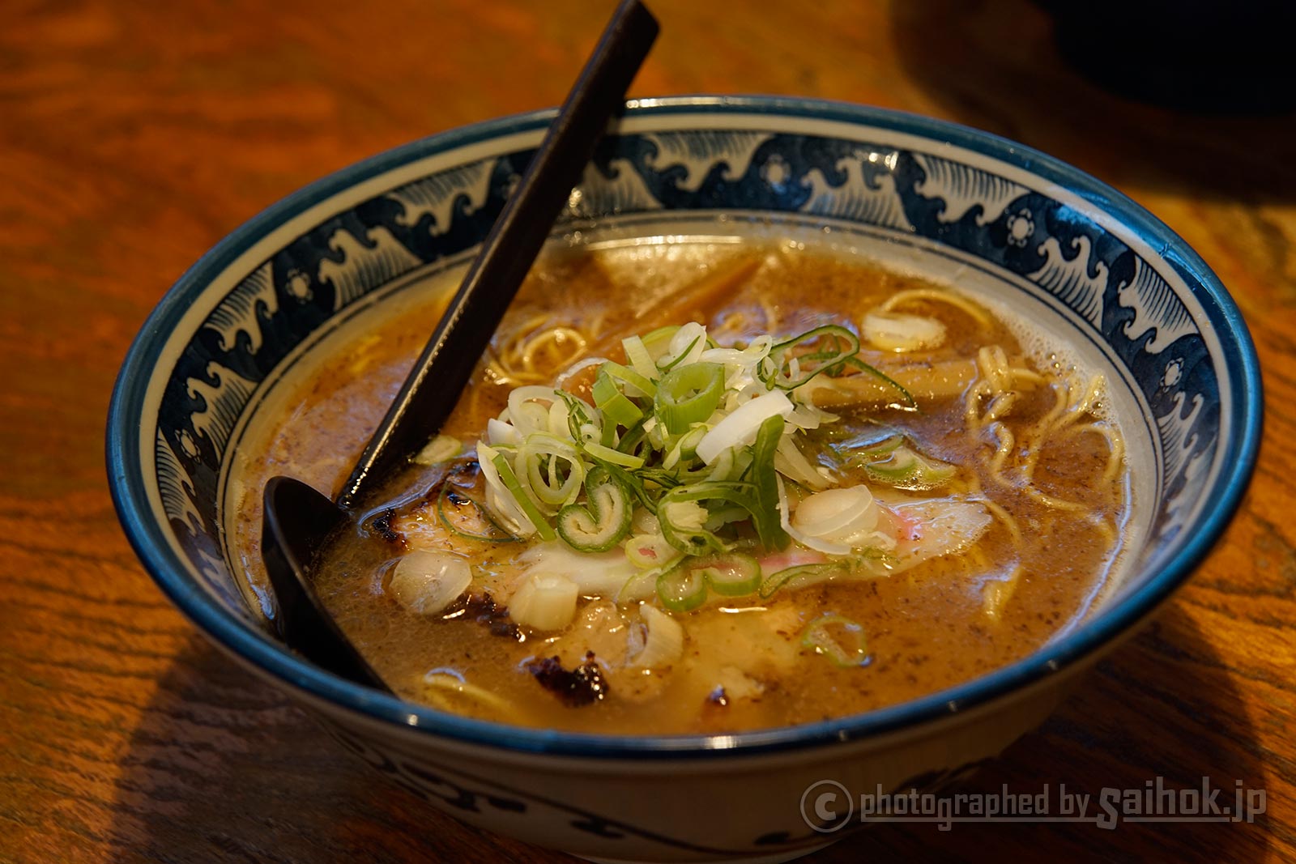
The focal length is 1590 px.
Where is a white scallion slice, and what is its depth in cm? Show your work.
Pixel: (429, 580)
Edges: (388, 589), (471, 572)
Span in pixels = √((471 - 388)² + (589 - 572)²) = 85 px
Physical span ≈ 1.7 cm
Distance from the camera = focal length × physical span / span in pixels = 1590 × 1.7 / 85 = 31.8 cm
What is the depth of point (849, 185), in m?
0.400
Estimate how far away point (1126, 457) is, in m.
0.332
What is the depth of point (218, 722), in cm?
33.5
